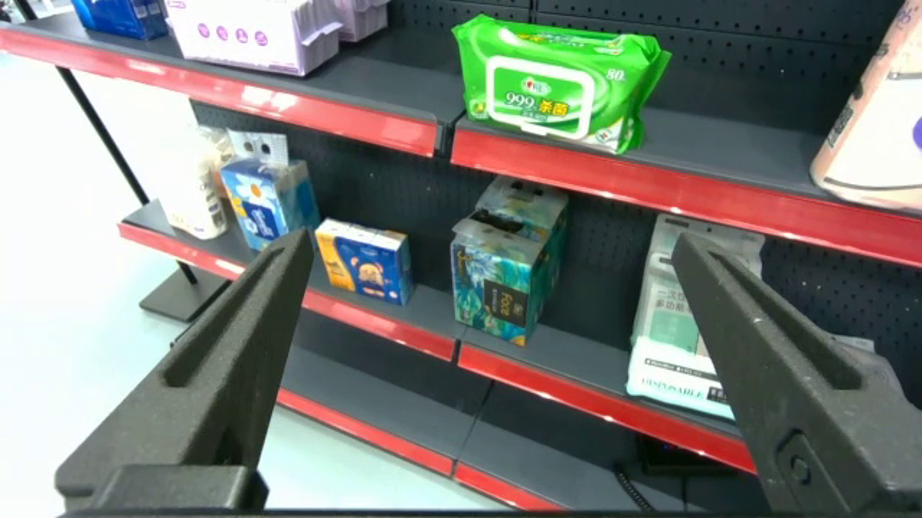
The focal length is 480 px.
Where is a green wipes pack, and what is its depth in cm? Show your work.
Location: (559, 79)
Endpoints: (463, 73), (649, 96)
Apparent size = sqrt((649 - 463)^2 + (96 - 73)^2) = 187 px
Actual size: about 18.8 cm
Depth = focal length * actual size / apparent size = 480 * 18.8 / 187 = 48.3 cm
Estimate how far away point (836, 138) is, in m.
0.432
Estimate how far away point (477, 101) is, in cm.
51.6
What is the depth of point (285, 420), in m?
1.098
